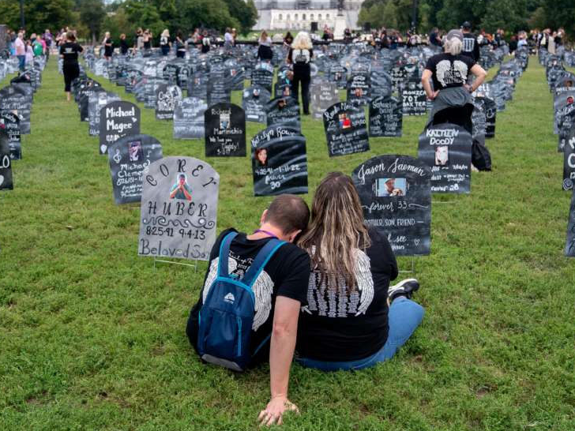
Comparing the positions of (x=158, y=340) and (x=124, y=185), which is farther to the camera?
(x=124, y=185)

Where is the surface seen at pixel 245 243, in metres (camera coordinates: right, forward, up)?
(-0.25, 4.08, -0.17)

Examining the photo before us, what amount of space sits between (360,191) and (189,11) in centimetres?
7435

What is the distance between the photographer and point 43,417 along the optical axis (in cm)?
401

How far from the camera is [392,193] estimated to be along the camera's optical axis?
5.92 meters

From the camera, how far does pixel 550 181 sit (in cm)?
964

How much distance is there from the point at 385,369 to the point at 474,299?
151 centimetres

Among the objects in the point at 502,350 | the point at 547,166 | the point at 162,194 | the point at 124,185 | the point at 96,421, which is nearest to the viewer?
the point at 96,421

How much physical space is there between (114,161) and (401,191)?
3533 millimetres

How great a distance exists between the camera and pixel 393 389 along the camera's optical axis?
4.36 m

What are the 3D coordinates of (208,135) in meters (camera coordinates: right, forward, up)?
(-1.27, 10.88, 1.30)

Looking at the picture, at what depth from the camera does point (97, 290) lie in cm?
587

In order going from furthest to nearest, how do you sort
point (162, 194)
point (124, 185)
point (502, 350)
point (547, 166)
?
point (547, 166)
point (124, 185)
point (162, 194)
point (502, 350)

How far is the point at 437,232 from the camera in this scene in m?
7.40

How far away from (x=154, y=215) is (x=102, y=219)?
1.93 meters

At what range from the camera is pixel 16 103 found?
536 inches

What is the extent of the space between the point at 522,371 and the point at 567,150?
170 inches

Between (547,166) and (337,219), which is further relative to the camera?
(547,166)

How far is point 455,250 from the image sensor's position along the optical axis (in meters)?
6.85

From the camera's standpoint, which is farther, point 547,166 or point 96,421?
point 547,166

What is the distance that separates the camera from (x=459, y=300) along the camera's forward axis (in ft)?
18.8

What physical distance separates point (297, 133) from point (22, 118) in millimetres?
7160

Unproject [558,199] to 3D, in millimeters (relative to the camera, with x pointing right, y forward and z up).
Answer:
(3501, 8741, 212)
